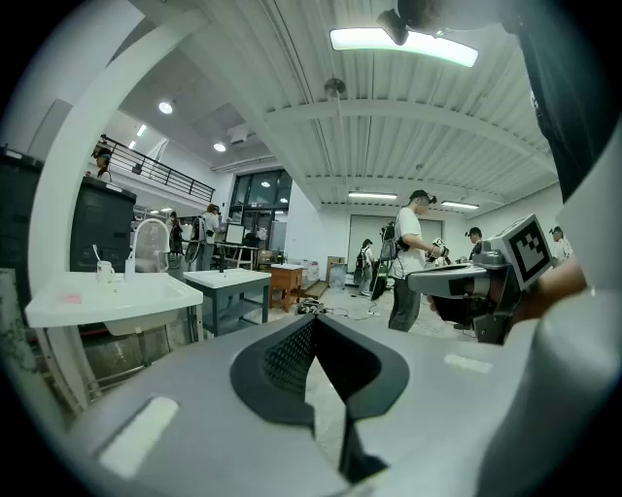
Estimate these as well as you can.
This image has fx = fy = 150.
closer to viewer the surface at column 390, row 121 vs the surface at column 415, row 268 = The surface at column 415, row 268
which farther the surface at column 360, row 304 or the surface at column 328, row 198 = The surface at column 328, row 198
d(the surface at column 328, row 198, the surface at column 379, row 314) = 3.5 metres
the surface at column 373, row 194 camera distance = 3.3 metres
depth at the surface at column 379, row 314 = 2.5 metres
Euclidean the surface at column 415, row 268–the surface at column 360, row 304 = 2.1 metres
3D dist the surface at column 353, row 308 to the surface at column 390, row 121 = 3.2 metres
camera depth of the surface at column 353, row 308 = 2.8 metres
